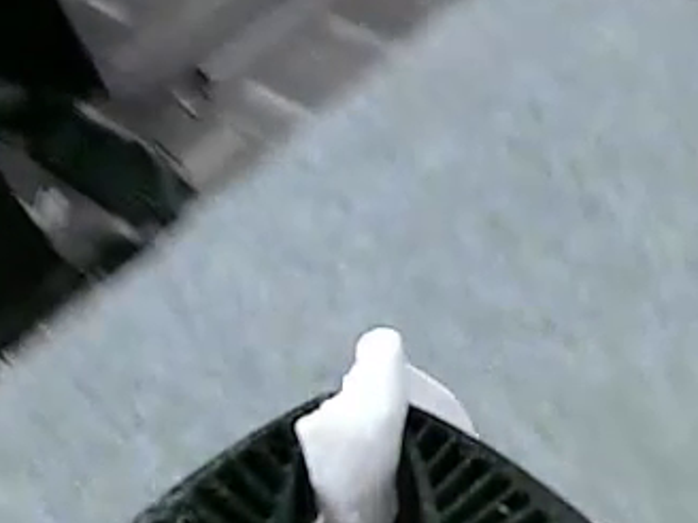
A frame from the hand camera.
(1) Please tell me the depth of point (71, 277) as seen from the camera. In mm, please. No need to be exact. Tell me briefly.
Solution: I'd estimate 1521 millimetres.
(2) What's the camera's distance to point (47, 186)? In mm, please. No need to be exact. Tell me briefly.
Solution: Around 1753 millimetres.
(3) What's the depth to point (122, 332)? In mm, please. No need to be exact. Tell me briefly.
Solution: 561 millimetres.
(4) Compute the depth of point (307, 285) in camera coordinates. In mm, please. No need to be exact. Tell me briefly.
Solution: 533 millimetres or so.
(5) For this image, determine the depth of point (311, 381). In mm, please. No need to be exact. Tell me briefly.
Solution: I'd estimate 490 millimetres.
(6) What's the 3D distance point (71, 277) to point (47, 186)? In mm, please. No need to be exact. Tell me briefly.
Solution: I'd say 301 millimetres.
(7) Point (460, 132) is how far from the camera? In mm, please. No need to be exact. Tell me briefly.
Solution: Close to 568 millimetres.
